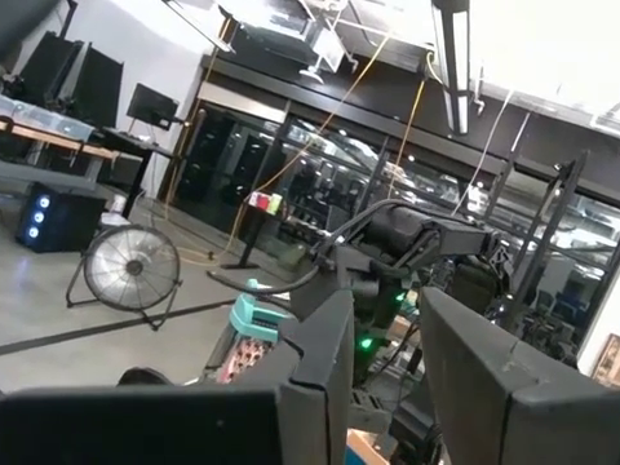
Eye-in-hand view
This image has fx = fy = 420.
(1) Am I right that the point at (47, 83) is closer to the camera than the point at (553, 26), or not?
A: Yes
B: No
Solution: B
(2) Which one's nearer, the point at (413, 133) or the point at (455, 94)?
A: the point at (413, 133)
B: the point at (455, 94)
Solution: B
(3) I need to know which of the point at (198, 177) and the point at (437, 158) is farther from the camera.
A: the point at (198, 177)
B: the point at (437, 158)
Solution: A
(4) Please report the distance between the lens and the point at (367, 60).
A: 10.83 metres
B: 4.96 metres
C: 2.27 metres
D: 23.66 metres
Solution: B
